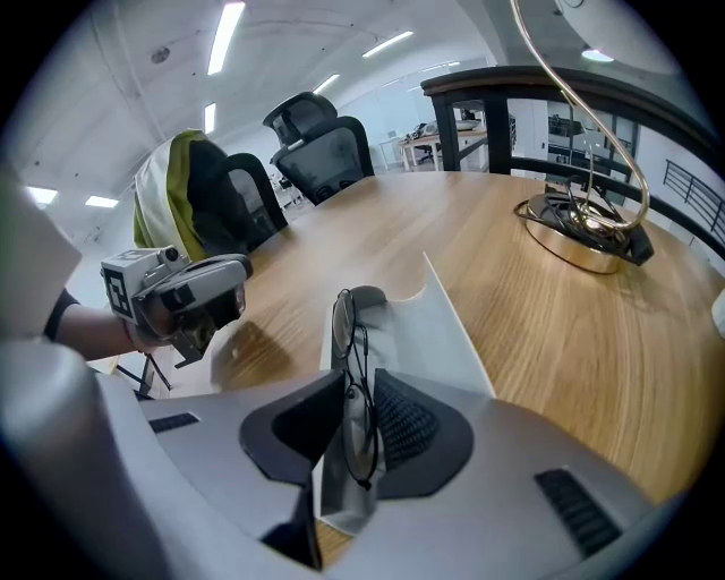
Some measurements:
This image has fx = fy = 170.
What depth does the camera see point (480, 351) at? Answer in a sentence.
Point (480, 351) is at a depth of 109 millimeters.
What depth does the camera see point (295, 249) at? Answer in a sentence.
Point (295, 249) is at a depth of 337 millimeters.
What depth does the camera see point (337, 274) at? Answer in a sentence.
Point (337, 274) is at a depth of 229 millimeters.
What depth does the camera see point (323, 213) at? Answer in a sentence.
Point (323, 213) is at a depth of 443 millimeters.
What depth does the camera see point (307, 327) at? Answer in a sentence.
Point (307, 327) is at a depth of 183 millimeters.
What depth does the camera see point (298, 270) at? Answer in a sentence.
Point (298, 270) is at a depth of 274 millimeters.
